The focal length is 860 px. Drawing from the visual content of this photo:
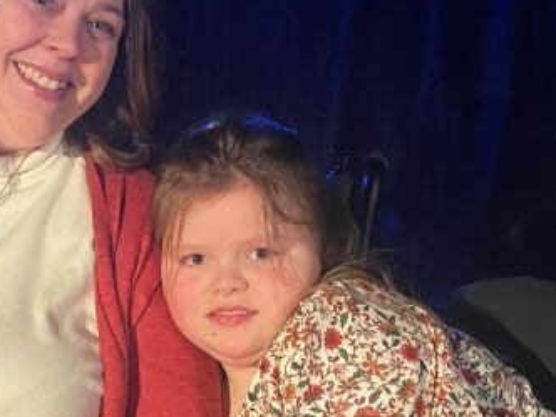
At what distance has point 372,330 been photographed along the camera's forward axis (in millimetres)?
975

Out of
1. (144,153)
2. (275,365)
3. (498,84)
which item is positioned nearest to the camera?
(275,365)

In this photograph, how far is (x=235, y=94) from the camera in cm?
240

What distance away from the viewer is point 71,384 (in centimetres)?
103

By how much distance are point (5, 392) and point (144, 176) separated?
1.24 ft

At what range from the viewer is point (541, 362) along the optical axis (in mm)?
1316

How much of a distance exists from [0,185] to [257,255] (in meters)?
0.36

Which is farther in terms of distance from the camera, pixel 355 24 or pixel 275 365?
pixel 355 24

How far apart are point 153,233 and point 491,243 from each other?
131 centimetres

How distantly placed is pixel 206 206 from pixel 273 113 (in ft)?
4.35

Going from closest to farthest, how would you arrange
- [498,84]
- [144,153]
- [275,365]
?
1. [275,365]
2. [144,153]
3. [498,84]

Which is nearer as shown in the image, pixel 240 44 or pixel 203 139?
pixel 203 139

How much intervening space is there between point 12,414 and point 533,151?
5.18 feet

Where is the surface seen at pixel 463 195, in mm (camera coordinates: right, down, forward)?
(453, -31, 2249)

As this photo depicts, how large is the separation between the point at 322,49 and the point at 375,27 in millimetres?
149

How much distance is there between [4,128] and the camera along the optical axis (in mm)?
1144

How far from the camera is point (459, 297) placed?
1357mm

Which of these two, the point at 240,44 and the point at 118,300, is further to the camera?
the point at 240,44

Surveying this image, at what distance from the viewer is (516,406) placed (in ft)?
3.69

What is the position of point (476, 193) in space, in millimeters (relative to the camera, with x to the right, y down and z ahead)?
(480, -34, 2227)

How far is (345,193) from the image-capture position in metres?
1.52

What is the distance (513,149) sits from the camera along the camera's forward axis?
2.21 metres

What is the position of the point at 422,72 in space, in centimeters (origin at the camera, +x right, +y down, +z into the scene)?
(34, -33, 219)
